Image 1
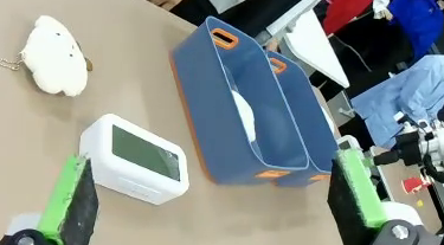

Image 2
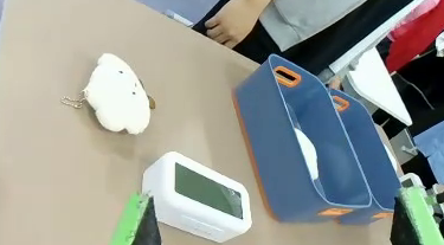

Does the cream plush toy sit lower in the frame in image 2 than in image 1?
Yes.

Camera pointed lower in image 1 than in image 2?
Yes.

